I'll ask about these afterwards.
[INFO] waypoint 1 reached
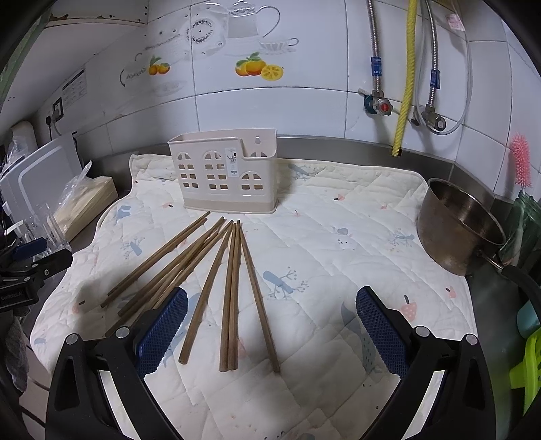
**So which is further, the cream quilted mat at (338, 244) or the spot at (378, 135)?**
The spot at (378, 135).

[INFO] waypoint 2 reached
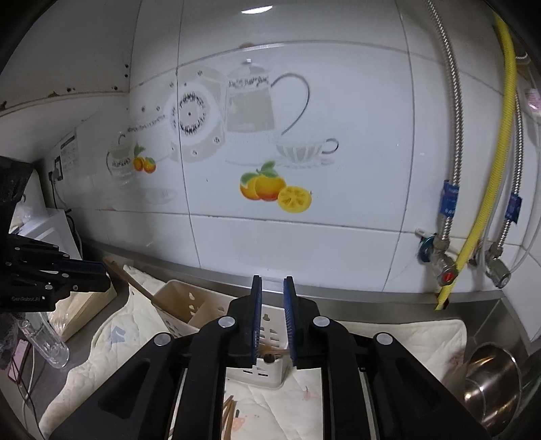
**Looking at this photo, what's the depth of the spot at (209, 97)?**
0.240 metres.

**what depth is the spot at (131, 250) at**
0.435 metres.

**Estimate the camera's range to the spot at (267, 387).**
0.258 metres.

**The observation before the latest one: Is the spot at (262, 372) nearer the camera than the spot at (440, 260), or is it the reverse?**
The spot at (262, 372).

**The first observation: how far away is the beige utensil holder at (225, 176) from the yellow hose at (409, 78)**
0.422 metres.

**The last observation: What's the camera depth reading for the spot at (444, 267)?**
0.184 metres.

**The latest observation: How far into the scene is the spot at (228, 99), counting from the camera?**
0.236 metres.

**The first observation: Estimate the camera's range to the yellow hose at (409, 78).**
0.259 metres.

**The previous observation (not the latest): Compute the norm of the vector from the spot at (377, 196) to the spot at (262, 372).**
0.396 metres.

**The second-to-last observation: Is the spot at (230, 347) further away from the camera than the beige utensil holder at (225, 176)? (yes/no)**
No.

